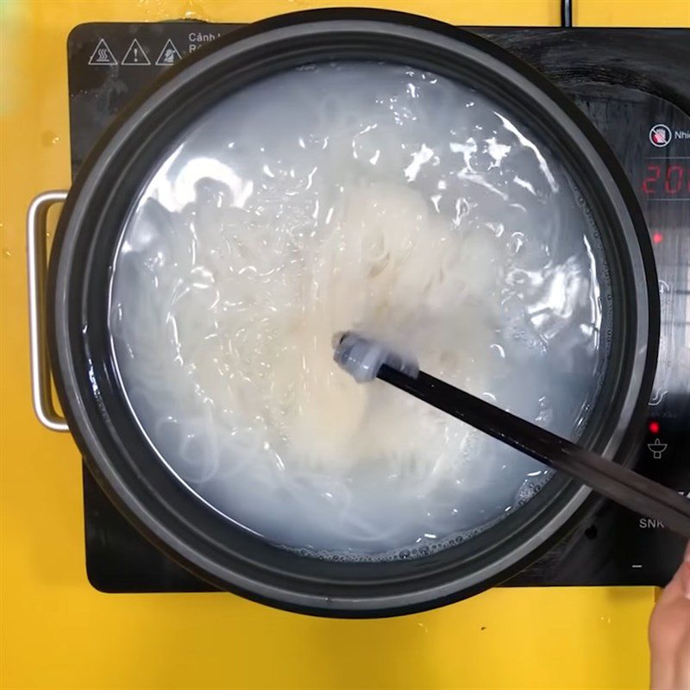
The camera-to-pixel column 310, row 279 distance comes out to 0.545m.
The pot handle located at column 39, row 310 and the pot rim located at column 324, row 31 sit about 0.183m from each other.
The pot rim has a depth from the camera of 0.479m.
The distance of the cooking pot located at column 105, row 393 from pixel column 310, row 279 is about 0.108m.
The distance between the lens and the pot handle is 0.537m.
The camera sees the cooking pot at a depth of 0.533m.
